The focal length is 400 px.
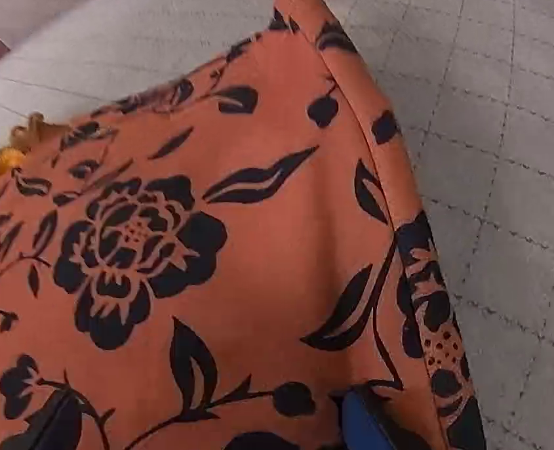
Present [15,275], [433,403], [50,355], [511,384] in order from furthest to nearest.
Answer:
1. [15,275]
2. [50,355]
3. [511,384]
4. [433,403]

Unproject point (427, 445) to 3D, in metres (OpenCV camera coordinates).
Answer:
(0.037, 0.048, 0.078)

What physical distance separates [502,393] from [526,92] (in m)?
0.143

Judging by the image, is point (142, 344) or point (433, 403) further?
point (142, 344)

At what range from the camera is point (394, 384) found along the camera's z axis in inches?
3.83

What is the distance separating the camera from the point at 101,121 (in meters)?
0.225

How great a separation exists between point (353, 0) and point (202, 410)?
25.7cm

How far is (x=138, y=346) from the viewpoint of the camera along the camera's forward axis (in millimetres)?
126

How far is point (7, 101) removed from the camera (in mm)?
343

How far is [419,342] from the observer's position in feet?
0.323

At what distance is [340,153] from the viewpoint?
0.135m

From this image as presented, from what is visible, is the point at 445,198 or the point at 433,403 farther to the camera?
the point at 445,198

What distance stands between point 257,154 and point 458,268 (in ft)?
0.284

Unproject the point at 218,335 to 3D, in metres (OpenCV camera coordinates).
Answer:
(-0.017, 0.034, 0.118)

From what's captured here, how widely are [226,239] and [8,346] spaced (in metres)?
0.111

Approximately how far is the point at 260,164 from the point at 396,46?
123 millimetres

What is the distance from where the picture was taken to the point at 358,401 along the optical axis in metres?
0.094

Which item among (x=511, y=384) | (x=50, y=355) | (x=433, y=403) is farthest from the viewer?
(x=50, y=355)

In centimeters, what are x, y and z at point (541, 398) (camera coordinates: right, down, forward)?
(9.4, 5.3, 10.7)

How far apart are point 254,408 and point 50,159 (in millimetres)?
199

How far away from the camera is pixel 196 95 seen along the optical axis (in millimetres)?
199

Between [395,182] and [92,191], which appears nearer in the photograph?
[395,182]

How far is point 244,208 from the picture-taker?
0.460ft
